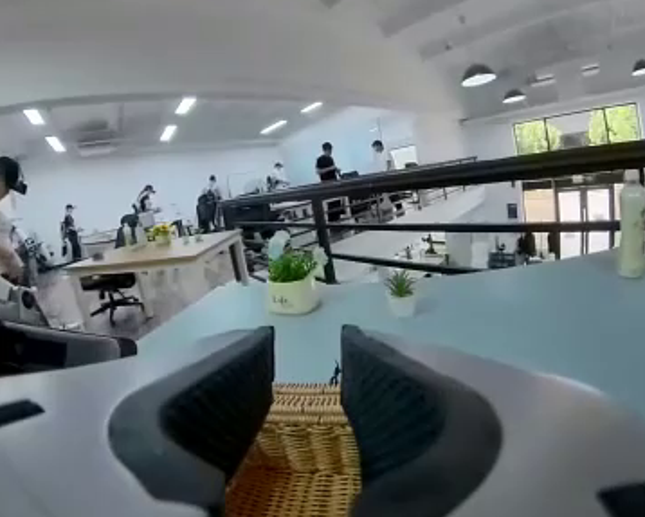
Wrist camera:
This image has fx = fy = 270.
As far as I can tell, the black railing located at (x=546, y=166) is 0.66 metres from the camera.
As far as I can tell, the spot at (x=276, y=11) is 2.50 metres from the camera.
As far as I can tell, the spot at (x=262, y=47) is 2.57 metres from the camera.
As far as I can tell, the spot at (x=337, y=429) is 0.24 metres from the camera.
